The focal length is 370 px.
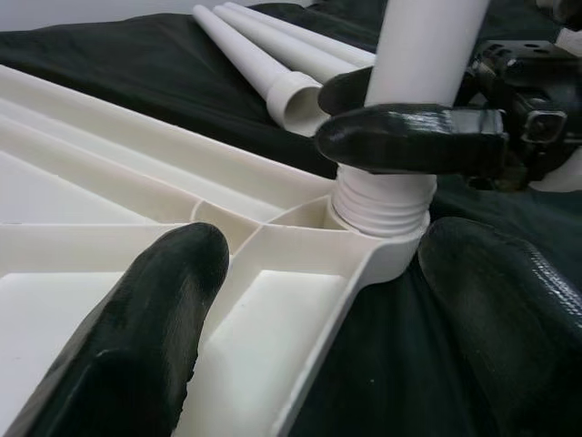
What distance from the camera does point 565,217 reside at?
0.26 meters

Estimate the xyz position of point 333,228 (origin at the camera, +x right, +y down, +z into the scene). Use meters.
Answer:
(0.018, 0.006, 0.193)

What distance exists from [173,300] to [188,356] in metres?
0.01

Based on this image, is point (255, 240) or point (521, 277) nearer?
point (521, 277)

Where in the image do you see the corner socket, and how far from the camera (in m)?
(393,261), 0.191 m

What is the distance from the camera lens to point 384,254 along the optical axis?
0.18 metres

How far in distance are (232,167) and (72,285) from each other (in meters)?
0.10

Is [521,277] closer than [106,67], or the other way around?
[521,277]

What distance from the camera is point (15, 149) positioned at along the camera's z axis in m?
0.23

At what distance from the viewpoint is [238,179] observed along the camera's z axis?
0.711 ft

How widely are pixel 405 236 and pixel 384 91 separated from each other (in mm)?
71

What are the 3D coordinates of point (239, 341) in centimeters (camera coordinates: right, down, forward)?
(-2.4, 5.1, 15.1)

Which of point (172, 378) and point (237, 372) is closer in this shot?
point (172, 378)

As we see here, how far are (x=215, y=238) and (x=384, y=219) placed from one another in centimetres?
10.6

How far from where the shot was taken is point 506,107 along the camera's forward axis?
0.15m

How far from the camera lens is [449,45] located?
0.458ft

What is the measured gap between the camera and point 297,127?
0.29 metres

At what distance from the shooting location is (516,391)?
0.07 metres
